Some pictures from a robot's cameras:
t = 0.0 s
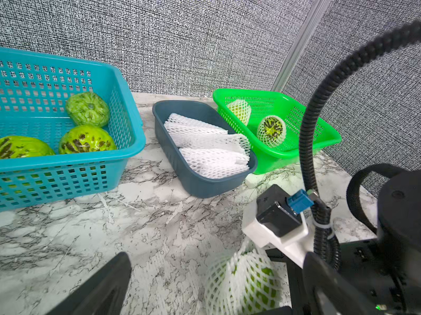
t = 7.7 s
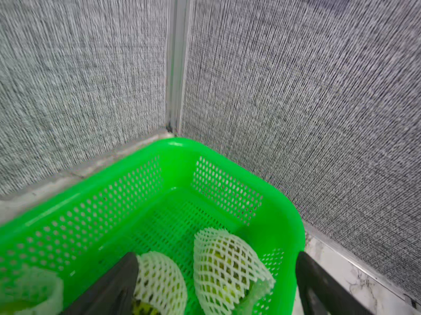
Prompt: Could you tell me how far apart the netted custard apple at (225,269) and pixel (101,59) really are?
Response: 37.8cm

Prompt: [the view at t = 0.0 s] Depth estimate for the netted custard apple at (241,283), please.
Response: 17.9cm

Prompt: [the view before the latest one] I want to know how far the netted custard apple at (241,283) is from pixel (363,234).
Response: 39.2cm

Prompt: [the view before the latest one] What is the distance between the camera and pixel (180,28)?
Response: 52.1cm

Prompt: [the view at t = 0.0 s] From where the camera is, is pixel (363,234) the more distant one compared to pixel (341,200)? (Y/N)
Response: N

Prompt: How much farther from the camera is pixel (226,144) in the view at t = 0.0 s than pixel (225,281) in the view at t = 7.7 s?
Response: 15.1cm

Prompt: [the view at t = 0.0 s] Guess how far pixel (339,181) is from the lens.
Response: 53.4cm

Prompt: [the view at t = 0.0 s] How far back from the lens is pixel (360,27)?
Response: 57.7cm

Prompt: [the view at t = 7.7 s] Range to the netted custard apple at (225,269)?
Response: 18.5cm

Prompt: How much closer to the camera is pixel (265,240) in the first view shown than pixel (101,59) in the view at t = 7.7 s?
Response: 17.3cm

